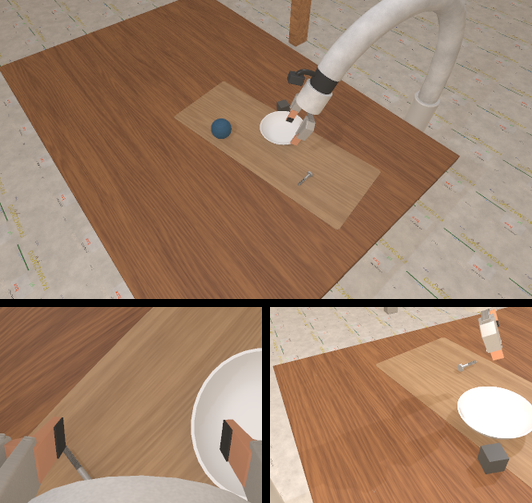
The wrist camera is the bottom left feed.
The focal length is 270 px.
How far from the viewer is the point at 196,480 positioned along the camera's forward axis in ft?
0.86

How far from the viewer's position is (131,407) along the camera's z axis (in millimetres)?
287

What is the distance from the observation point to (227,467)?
24.6cm

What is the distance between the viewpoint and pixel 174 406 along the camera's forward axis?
277mm

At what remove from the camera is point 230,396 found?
0.26 m

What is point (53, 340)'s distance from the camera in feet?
1.05
